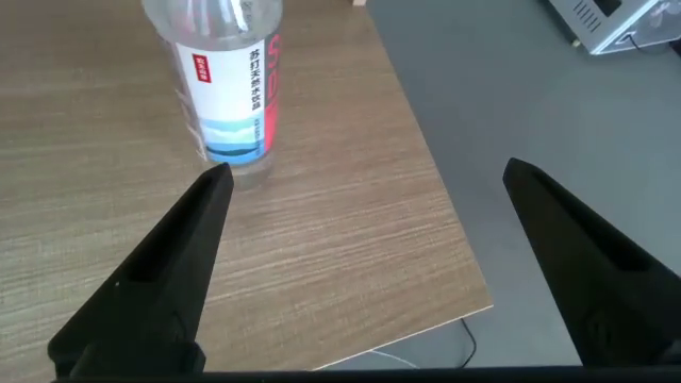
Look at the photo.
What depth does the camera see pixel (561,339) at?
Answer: 1054 millimeters
